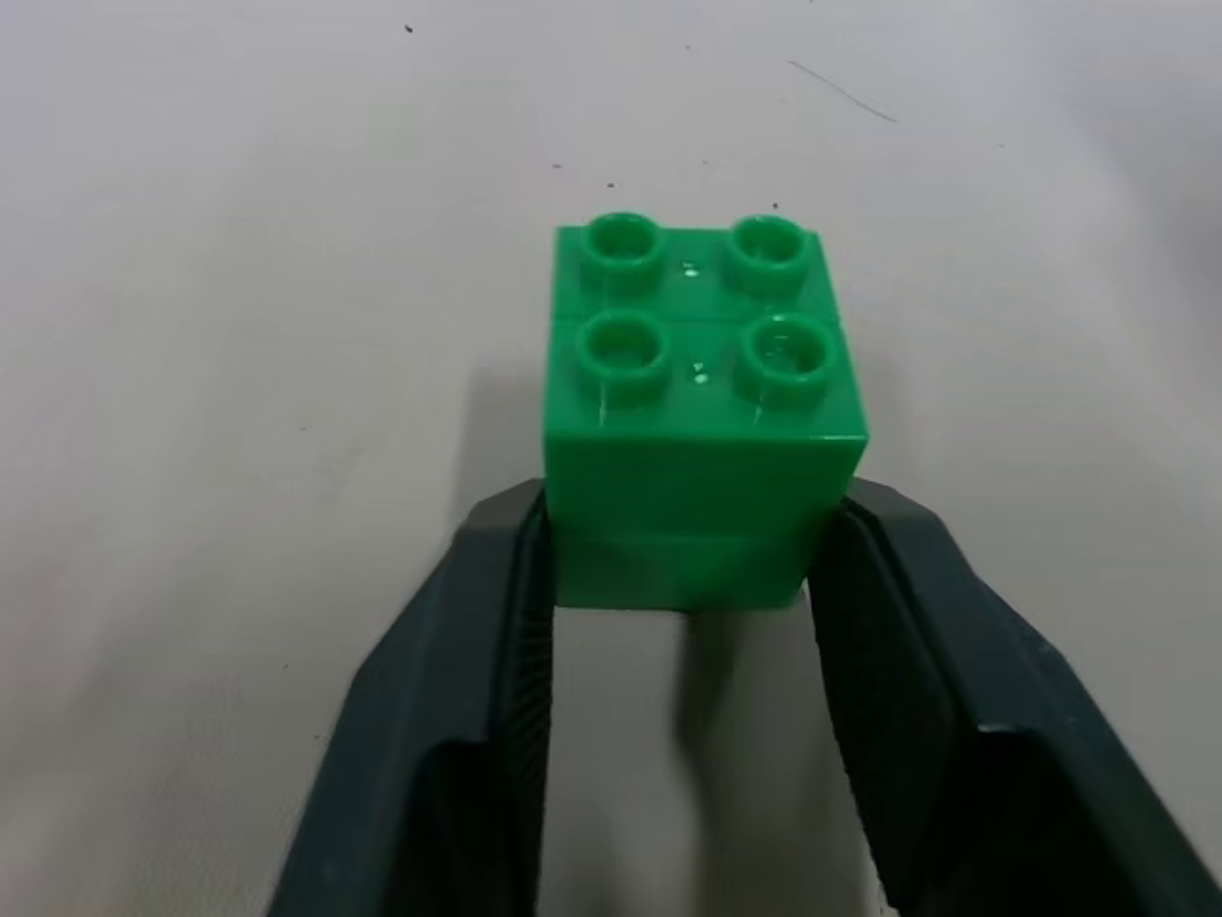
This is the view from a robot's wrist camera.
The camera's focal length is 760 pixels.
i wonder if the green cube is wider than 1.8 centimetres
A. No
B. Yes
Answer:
B. Yes
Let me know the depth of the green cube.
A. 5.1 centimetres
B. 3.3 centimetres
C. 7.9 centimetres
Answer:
C. 7.9 centimetres
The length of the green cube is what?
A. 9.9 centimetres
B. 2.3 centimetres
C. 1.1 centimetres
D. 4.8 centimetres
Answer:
D. 4.8 centimetres
